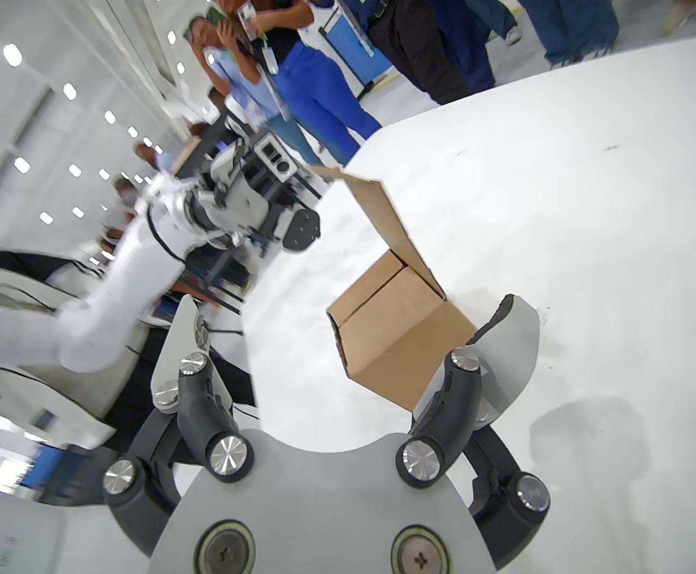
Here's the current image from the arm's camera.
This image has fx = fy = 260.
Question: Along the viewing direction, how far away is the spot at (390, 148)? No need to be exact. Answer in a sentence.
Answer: The camera's distance to the spot at (390, 148) comes out to 554 mm.

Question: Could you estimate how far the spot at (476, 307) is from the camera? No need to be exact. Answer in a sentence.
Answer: Relative to the camera, the spot at (476, 307) sits at a depth of 216 mm.

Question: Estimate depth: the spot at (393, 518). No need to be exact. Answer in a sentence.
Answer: The spot at (393, 518) lies at roughly 48 mm from the camera.

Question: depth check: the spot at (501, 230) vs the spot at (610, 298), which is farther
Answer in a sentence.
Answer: Between the spot at (501, 230) and the spot at (610, 298), the more distant from the lens is the spot at (501, 230).

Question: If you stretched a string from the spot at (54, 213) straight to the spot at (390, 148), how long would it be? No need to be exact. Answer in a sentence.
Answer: The spot at (54, 213) and the spot at (390, 148) sit about 5803 mm from each other.

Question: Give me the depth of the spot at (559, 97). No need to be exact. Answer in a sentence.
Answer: The distance from the camera to the spot at (559, 97) is 262 mm.

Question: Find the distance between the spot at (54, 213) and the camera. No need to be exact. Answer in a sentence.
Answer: The distance between the lens and the spot at (54, 213) is 3946 mm.

